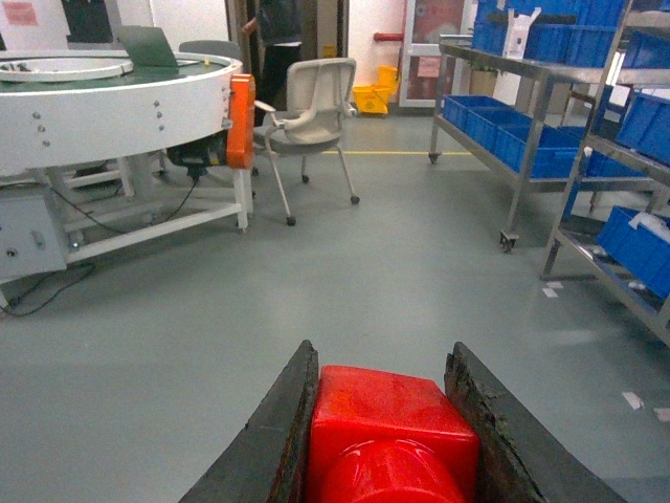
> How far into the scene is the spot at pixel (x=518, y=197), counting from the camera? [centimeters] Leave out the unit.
208
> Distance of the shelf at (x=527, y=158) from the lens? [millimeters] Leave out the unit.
1982
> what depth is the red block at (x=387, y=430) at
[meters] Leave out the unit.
0.08
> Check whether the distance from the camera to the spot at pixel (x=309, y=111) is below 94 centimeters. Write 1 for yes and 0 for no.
0
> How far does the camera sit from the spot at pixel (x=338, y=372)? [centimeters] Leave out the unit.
10
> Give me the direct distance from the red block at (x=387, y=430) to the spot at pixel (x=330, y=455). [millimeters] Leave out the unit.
12
